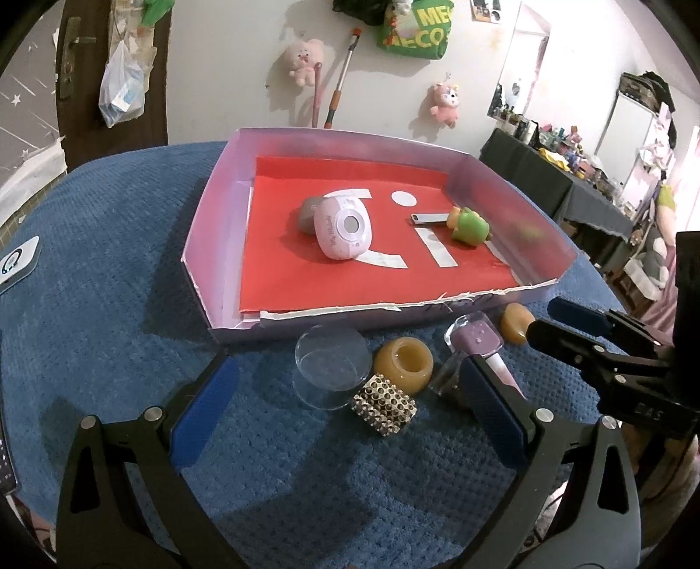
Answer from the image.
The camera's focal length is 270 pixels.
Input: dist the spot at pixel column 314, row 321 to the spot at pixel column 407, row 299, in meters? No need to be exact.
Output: 0.09 m
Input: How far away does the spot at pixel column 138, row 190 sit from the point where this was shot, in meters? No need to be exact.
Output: 0.25 m
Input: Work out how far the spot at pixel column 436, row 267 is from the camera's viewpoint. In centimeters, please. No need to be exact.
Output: 24 cm
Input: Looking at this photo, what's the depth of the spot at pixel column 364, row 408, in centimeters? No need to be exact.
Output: 13 cm
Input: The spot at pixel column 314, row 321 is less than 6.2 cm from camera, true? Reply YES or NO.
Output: NO
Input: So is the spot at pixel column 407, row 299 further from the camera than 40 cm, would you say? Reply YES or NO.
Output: NO
